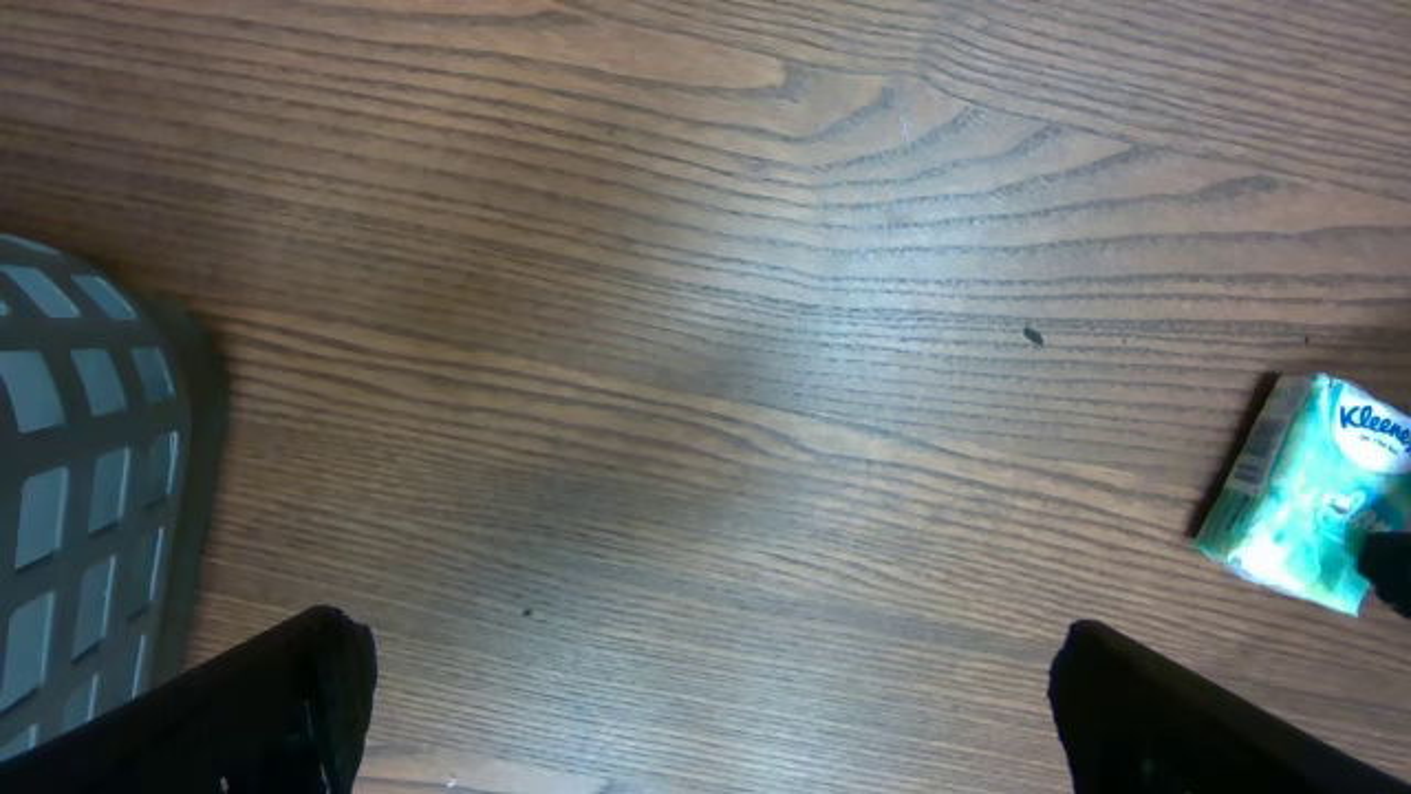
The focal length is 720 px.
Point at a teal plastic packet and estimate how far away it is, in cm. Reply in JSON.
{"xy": [1315, 492], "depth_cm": 24.9}
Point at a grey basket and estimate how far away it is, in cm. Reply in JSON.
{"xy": [111, 356], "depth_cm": 18.9}
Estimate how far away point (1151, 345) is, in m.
0.269
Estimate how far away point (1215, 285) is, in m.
0.266
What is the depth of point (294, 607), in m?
0.275
